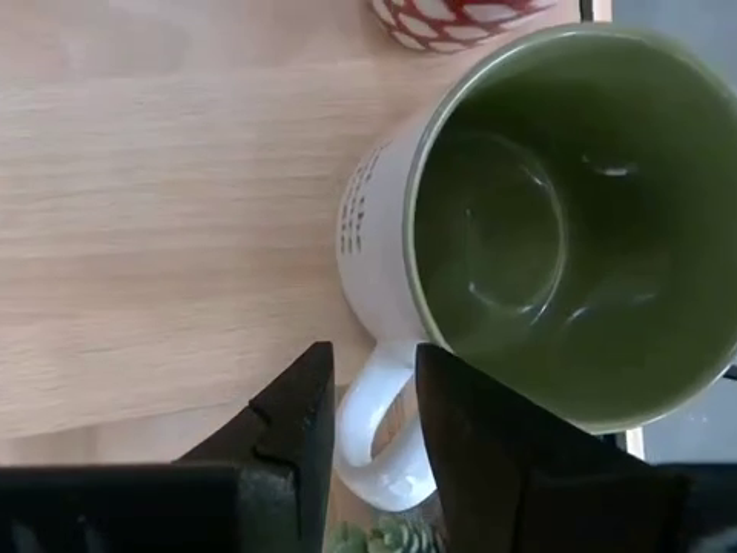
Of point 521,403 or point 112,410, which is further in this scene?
point 112,410

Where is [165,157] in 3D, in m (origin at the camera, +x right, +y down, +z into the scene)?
(-0.075, -0.044, 0.179)

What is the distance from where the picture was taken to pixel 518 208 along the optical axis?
187mm

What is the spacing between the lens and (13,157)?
16.8 centimetres

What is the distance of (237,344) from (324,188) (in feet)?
0.23

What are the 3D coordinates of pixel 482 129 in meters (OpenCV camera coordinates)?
(0.039, -0.051, 0.175)

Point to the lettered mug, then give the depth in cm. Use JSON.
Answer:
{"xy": [561, 231], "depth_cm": 18.2}

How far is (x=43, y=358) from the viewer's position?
0.17m

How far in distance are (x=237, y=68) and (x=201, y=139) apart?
0.03 m

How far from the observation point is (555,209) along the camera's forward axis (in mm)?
184

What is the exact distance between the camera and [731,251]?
125mm

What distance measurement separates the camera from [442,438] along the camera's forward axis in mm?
95

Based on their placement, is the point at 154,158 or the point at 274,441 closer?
the point at 274,441

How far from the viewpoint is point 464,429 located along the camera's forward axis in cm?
8.2

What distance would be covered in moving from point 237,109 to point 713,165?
0.15 metres

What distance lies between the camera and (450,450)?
8.9 cm

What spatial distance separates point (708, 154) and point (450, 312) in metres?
0.09

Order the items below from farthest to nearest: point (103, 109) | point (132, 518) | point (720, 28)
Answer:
point (720, 28) > point (103, 109) > point (132, 518)
